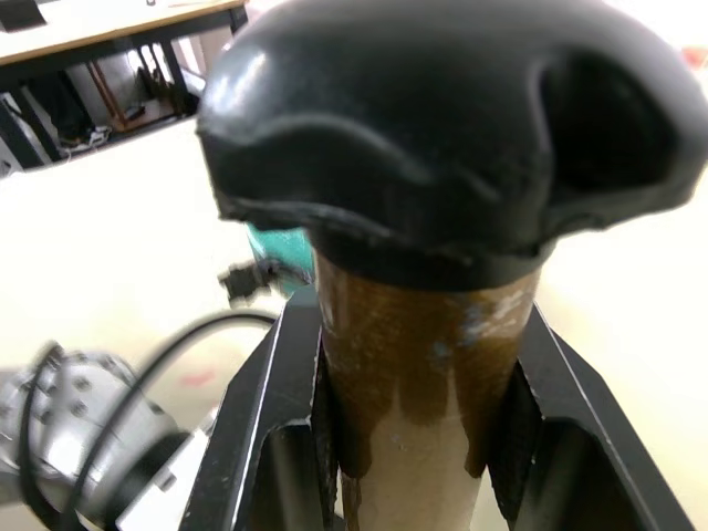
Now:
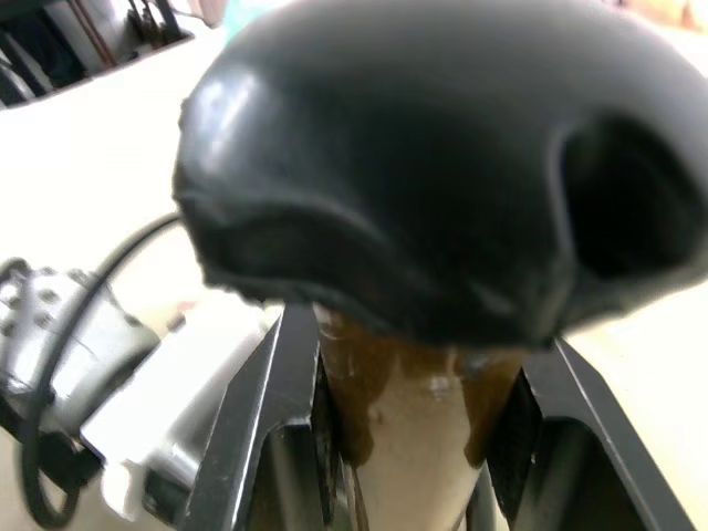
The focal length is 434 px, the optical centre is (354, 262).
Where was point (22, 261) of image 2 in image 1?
[58, 346]
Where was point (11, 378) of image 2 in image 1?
[44, 464]
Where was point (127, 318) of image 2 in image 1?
[151, 405]
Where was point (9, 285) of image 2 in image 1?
[46, 372]
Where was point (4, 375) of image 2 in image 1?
[39, 461]
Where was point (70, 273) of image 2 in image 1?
[100, 361]
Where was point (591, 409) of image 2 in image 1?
on the gripper
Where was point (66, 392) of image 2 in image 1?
[98, 479]
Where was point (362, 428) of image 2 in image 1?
on the gripper
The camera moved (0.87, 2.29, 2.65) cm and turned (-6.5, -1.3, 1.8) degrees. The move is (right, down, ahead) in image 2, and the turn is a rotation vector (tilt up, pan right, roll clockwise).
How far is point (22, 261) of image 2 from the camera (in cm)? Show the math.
Same point in image 1: (58, 346)
Lens distortion: small
Corrected for the turn = (58, 346) rotated by (6.5, 1.3, -1.8) degrees = (79, 304)
Parallax in x = 79 - 22 = 57 px
Pixels from centre = 79 - 354 = -275 px
Depth = (focal length * move right - pixels from centre * move ahead) / parallax = (434 * 0.87 - (-275) * 2.65) / 57 = (377.58 - (-728.75)) / 57 = 1106.33 / 57 = 19.4 cm
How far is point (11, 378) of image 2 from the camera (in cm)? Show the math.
Same point in image 1: (44, 464)
Lens distortion: small
Corrected for the turn = (44, 464) rotated by (6.5, 1.3, -1.8) degrees = (77, 413)
Parallax in x = 77 - 11 = 66 px
Pixels from centre = 77 - 354 = -277 px
Depth = (focal length * move right - pixels from centre * move ahead) / parallax = (434 * 0.87 - (-277) * 2.65) / 66 = (377.58 - (-734.05)) / 66 = 1111.63 / 66 = 16.8 cm
